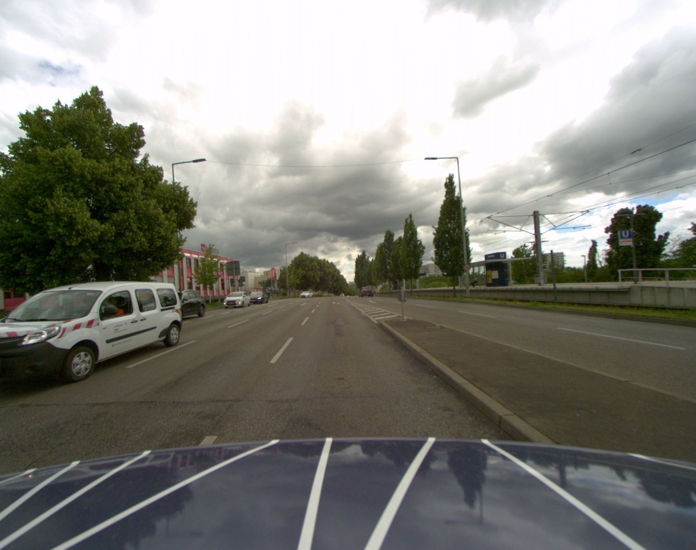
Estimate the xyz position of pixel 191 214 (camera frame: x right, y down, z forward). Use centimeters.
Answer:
(-924, -350, 1738)

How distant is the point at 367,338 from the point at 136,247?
38.6 ft

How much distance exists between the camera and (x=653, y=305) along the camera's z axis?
54.7ft

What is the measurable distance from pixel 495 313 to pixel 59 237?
763 inches

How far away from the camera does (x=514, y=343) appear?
26.7 ft

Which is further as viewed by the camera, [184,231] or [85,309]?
[184,231]

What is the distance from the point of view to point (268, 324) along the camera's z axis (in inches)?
523

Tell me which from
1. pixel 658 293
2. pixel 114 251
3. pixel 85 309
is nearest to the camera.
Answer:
pixel 85 309

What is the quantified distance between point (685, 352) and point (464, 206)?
69.5ft

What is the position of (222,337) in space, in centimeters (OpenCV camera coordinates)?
(-437, 216, 1017)

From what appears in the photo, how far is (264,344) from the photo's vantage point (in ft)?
28.5

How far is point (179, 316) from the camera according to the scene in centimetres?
857

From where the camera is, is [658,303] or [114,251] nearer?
[114,251]

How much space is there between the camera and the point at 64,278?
525 inches

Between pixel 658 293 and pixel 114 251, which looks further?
pixel 658 293

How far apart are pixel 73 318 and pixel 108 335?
71.2 inches

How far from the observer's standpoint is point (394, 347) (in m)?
7.93

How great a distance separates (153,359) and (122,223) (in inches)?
387

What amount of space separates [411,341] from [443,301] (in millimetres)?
18437

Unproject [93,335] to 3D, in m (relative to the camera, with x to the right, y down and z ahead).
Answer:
(-4.69, 1.11, 5.26)

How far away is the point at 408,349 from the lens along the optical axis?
704 centimetres

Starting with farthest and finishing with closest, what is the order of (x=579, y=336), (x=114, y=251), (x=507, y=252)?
1. (x=507, y=252)
2. (x=114, y=251)
3. (x=579, y=336)

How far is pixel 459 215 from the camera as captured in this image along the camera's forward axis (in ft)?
86.7
